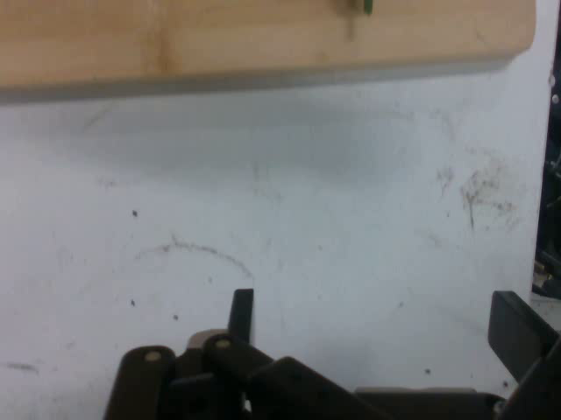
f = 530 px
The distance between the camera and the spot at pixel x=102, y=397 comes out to 29 centimetres.
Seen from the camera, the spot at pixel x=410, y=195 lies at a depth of 29 centimetres.
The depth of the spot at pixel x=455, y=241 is 29 centimetres.
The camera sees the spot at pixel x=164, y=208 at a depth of 29 centimetres.
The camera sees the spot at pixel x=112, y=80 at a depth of 27 centimetres.
